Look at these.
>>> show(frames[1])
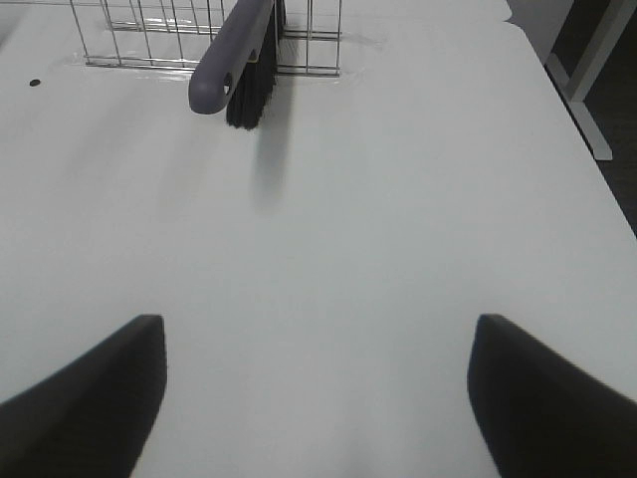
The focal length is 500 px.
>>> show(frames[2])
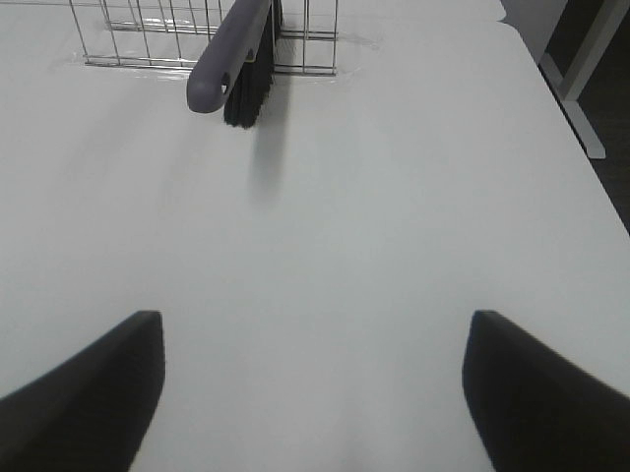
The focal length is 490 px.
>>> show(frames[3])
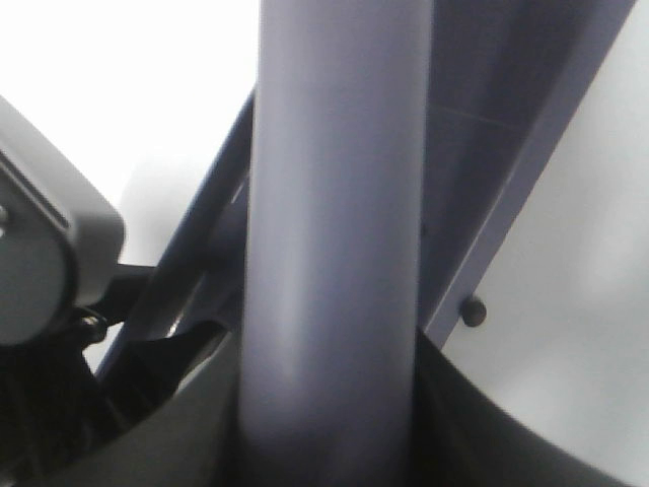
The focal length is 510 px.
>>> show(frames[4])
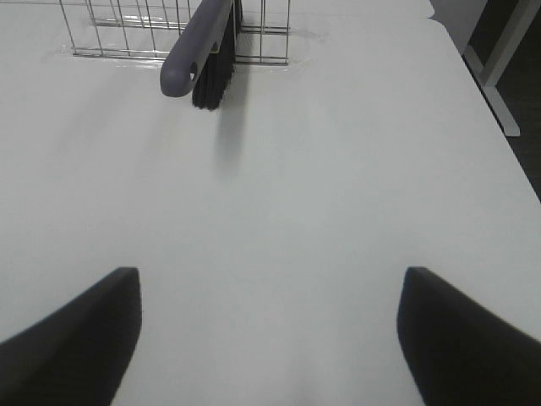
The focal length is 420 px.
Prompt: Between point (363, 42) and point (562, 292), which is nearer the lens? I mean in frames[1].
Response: point (562, 292)

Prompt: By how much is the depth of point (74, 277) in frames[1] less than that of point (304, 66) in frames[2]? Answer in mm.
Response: 202

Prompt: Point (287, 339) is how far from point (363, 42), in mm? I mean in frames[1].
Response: 426

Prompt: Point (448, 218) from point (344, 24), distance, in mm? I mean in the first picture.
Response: 348

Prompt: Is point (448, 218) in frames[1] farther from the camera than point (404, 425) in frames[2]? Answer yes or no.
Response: Yes.

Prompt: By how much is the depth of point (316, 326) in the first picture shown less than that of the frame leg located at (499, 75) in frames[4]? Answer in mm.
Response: 1338

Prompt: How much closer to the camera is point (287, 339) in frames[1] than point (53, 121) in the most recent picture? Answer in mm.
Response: 127

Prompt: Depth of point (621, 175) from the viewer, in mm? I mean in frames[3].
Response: 165

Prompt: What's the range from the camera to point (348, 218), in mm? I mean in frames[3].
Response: 82

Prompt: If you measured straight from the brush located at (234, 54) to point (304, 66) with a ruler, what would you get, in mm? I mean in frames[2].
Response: 228

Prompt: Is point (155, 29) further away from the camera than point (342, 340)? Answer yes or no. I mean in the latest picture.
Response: Yes.

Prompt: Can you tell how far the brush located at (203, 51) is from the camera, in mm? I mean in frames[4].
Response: 388

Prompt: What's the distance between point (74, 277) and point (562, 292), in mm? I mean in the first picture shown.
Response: 395

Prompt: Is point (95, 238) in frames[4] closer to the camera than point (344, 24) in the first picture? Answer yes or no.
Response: Yes.

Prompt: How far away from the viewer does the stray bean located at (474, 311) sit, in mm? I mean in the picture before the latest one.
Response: 187

